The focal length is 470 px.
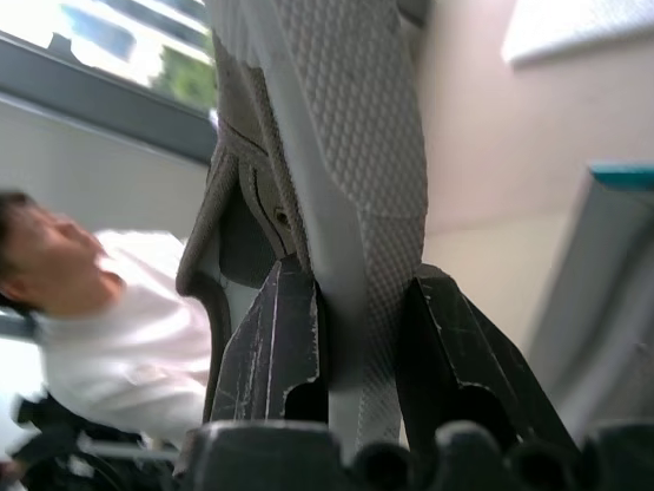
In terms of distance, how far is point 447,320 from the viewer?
0.229 ft

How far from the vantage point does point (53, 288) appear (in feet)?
2.721

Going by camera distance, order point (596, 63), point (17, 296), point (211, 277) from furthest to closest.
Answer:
point (17, 296)
point (596, 63)
point (211, 277)

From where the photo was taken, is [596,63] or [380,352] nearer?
[380,352]

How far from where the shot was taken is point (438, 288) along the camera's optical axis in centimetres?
7.6

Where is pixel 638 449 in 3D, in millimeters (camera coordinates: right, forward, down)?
(37, 56, 24)

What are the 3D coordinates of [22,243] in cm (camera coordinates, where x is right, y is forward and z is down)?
(-53.4, 80.9, -0.3)

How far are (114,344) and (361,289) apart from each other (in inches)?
34.62

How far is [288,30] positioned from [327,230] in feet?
0.095

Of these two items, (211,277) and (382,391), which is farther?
(211,277)

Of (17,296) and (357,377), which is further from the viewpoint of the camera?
(17,296)

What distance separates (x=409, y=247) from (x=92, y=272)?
0.898 metres

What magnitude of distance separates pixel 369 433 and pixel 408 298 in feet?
0.107

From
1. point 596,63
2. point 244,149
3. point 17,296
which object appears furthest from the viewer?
point 17,296

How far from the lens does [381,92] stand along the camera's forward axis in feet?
0.222

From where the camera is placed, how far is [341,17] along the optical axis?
2.58 inches

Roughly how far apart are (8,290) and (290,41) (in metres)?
0.942

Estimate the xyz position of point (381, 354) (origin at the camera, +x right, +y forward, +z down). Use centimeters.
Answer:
(0.9, 8.2, 1.9)

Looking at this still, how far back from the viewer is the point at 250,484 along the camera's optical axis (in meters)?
0.051

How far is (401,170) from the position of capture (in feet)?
0.229

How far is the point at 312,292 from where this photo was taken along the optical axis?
75mm

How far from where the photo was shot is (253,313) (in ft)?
0.240

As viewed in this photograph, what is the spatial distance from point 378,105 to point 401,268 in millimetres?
25
